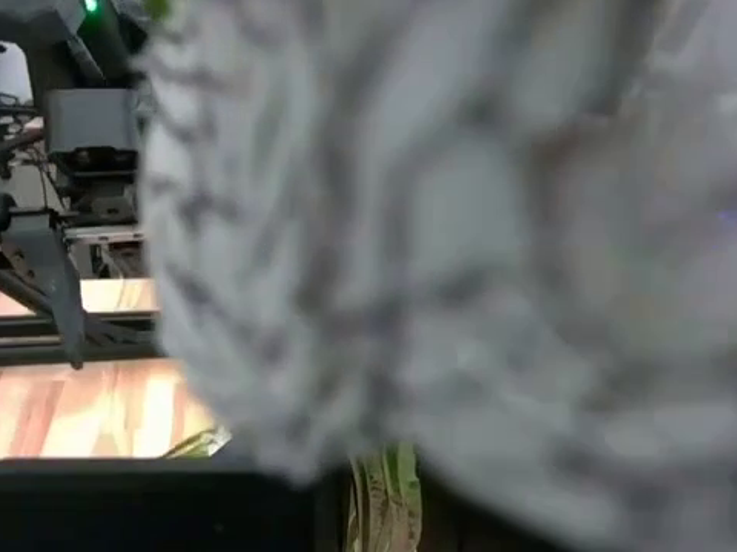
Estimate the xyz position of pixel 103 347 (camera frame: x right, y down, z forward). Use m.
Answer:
(-0.308, 0.083, 0.555)

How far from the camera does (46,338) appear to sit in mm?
562

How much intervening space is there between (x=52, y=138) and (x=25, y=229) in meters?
0.057

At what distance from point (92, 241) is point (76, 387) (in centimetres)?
32.2

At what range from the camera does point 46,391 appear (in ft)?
1.662

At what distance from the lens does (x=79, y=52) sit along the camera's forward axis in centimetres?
25.9

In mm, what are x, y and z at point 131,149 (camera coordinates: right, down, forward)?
(-118, -63, 239)

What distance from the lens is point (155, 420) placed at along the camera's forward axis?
497mm

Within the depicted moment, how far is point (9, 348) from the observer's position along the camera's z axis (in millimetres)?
536

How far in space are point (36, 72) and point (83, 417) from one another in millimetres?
364

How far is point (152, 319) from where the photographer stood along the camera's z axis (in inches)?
24.05

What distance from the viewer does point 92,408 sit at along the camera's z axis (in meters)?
0.498

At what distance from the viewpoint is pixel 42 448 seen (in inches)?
17.57

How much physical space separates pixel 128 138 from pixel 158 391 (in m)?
0.373

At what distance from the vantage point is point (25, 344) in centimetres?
54.4

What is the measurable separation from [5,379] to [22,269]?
0.349 metres

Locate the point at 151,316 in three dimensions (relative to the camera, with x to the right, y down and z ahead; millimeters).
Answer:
(-277, 52, 615)
